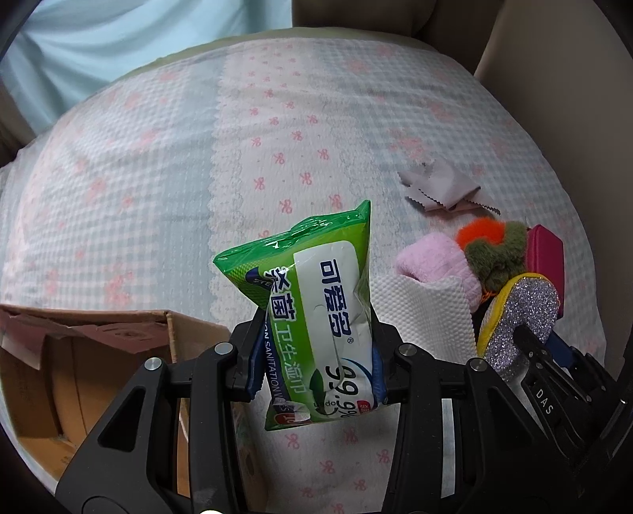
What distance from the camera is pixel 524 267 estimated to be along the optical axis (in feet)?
0.523

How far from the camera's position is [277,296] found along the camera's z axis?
0.083 metres

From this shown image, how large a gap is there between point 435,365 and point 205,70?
0.514 m

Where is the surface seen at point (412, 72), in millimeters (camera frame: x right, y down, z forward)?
(175, -312, 345)

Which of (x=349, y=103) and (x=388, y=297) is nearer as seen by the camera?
(x=388, y=297)

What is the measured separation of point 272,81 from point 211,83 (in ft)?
0.357

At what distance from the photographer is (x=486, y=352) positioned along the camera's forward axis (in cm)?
15.1

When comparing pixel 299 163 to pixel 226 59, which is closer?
pixel 299 163

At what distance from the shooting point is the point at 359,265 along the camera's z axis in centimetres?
8.7

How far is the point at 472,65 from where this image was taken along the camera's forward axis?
1.615ft

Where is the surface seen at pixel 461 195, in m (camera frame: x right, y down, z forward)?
(0.148, -0.048, 0.217)

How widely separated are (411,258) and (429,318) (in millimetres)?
49

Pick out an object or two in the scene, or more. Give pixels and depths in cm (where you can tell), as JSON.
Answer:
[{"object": "bedspread", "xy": [198, 166], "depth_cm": 24.9}, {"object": "pink fuzzy sock", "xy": [435, 265], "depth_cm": 16.7}, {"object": "white textured cloth", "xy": [427, 316], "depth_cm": 17.1}, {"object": "green wet wipes pack", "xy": [321, 312], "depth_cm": 8.1}, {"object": "open cardboard box", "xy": [79, 356]}]

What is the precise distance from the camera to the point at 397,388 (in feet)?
0.210

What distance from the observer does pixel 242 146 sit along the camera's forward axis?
0.854 ft

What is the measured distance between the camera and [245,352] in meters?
0.076

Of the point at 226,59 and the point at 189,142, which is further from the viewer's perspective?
the point at 226,59

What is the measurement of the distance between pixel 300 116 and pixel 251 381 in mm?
293
